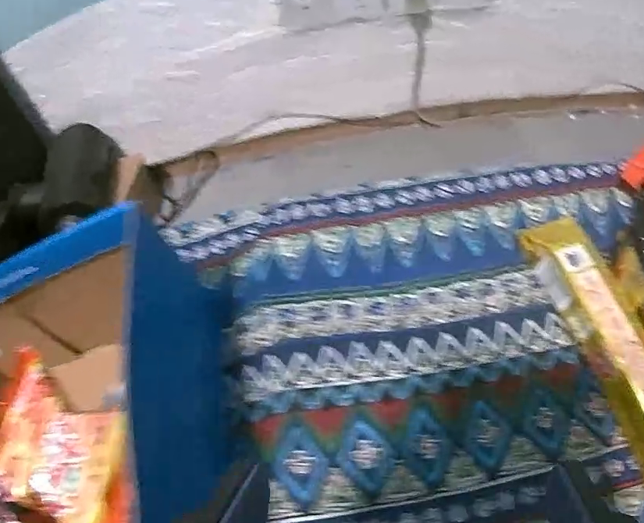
### the depth at the box located at x=158, y=361?
about 20.6 cm

### Would you say the point at x=107, y=108 lies more than 200 cm from where the camera is?
no

### Is the point at x=540, y=352 out past 10 cm from the camera?
yes

### Depth reading at the point at x=176, y=145?
about 92.7 cm

### What distance is the point at x=636, y=359 from the camera at?
about 22.3 cm

### Need depth of the point at x=108, y=311 from the camera.
about 29.7 cm

### For this image, determine the depth of the point at x=643, y=483.
about 21.1 cm

